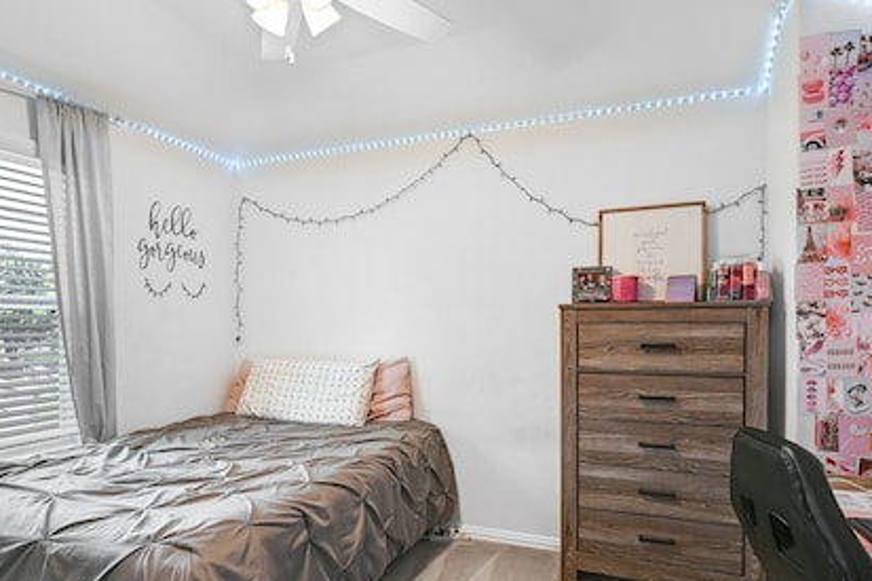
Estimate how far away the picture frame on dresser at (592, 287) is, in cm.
263.7
